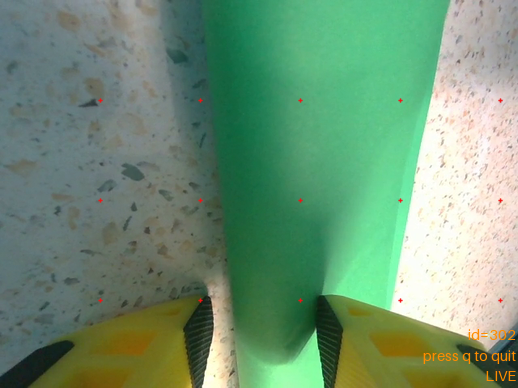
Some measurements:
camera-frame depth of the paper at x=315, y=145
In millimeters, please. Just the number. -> 75
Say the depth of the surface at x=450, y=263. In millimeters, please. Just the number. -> 180
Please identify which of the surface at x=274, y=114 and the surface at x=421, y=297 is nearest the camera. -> surface at x=274, y=114
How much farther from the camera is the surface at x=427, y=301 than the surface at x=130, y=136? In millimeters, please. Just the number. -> 115
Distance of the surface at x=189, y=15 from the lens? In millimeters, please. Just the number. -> 64
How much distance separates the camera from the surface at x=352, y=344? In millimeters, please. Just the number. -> 61
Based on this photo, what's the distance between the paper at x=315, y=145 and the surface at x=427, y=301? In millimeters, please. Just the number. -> 154
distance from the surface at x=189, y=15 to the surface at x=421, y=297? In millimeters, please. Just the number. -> 179
